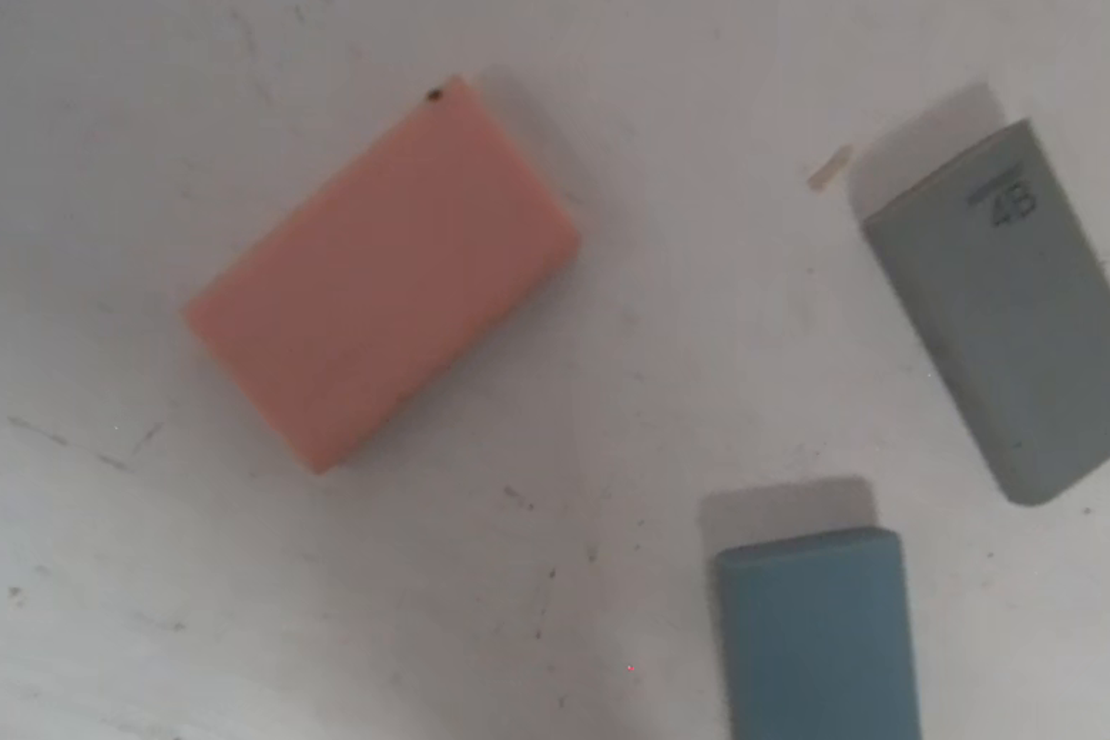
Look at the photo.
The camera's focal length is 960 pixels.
Query: In the picture, is moving to the salmon eraser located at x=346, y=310 from the centre a move away from or towards the left edge?
(a) away from
(b) towards
Result: b
Query: Suppose the salmon eraser gets nudged to the left in the picture; would it end up more centred?
(a) no
(b) yes
Result: a
